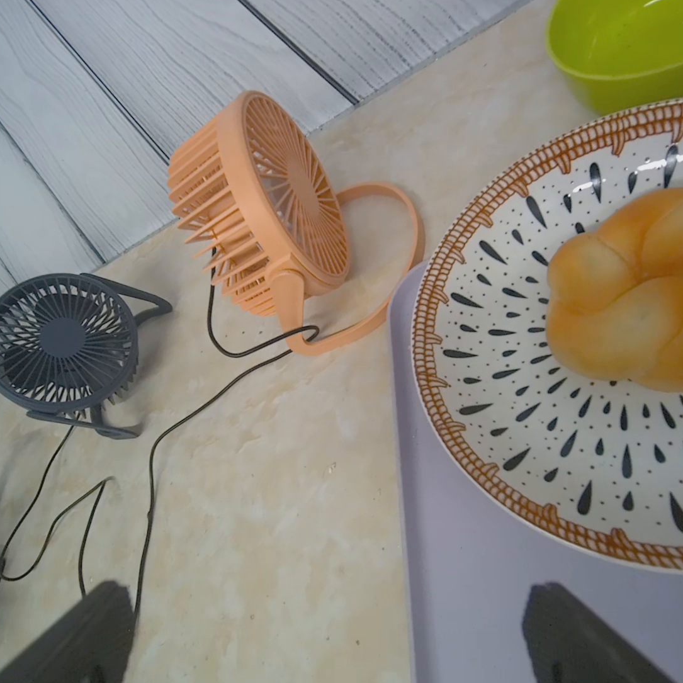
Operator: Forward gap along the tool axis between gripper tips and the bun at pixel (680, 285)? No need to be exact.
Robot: around 10 centimetres
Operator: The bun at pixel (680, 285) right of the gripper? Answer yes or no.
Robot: yes
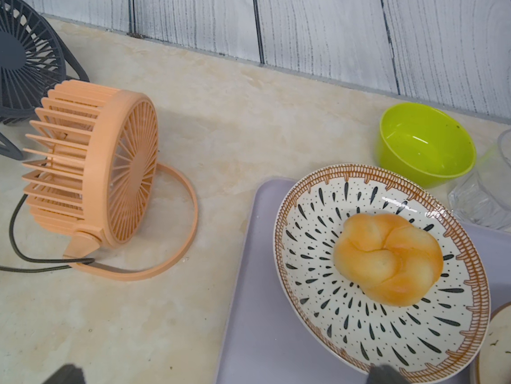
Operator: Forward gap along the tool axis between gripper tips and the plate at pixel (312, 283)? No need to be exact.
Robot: around 17 centimetres
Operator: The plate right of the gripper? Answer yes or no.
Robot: yes
